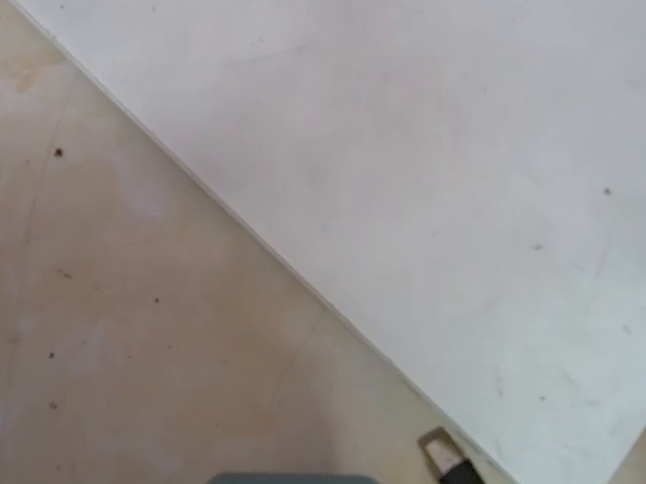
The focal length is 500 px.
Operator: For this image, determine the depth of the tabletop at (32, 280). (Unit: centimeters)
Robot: 13.3 cm
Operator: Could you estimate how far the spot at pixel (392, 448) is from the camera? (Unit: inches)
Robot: 5.1 in
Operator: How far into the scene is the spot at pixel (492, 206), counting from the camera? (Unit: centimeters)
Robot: 13.3 cm
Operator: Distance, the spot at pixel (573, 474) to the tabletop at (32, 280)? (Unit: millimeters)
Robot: 145 mm
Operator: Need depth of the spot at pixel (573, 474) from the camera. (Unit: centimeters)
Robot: 11.9 cm
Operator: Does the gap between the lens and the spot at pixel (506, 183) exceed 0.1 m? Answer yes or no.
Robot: yes
